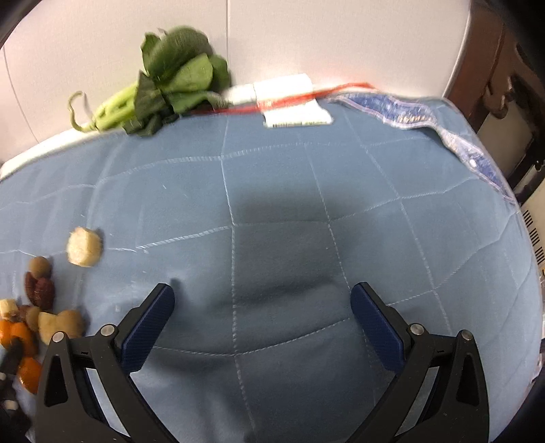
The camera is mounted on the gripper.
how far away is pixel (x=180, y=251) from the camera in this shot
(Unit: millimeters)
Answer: 129 mm
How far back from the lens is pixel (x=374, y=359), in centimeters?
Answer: 9.0 cm
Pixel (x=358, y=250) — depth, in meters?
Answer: 0.128 m
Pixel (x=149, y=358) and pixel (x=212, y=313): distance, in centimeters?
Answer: 5.2 cm
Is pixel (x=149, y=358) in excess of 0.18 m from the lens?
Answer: no
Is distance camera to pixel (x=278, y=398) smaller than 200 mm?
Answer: yes
